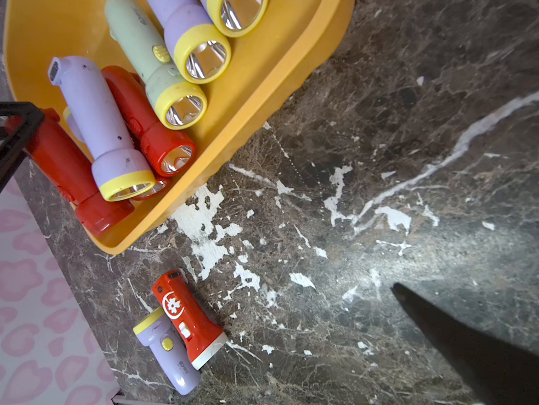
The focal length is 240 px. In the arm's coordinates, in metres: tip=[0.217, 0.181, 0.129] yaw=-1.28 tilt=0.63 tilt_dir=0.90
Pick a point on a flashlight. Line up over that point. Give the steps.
Flashlight: at (121, 171)
Going straight down, the gripper lands at: (335, 273)
Error right in the image ≈ -0.157 m
Error up in the image ≈ 0.077 m
Image right, in the arm's axes = (cos(yaw), sin(yaw)) = (cos(-1.28), sin(-1.28)) = (0.287, -0.958)
Image up, in the arm's axes = (-sin(yaw), cos(yaw)) = (0.958, 0.287)
Move = error right × image right + error up × image up = -0.157 × (0.287, -0.958) + 0.077 × (0.958, 0.287) = (0.029, 0.173) m
New position = tip + move = (0.217, 0.181) + (0.029, 0.173) = (0.246, 0.354) m
Length of the move = √(0.029² + 0.173²) = 0.175 m
Already lined up (within 0.02 m)? 0.175 ≥ 0.02, so no
